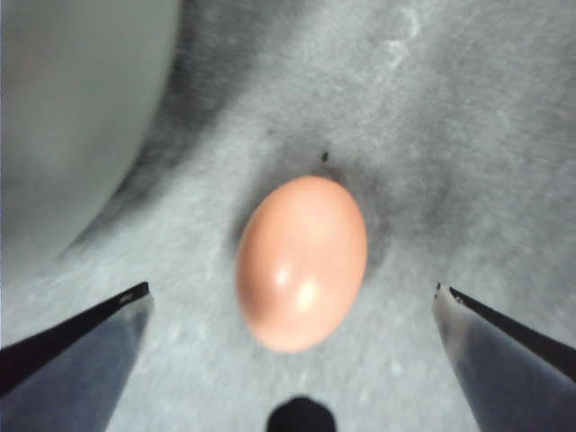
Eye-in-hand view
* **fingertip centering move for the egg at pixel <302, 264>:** right: 0.3 cm, then up: 1.1 cm
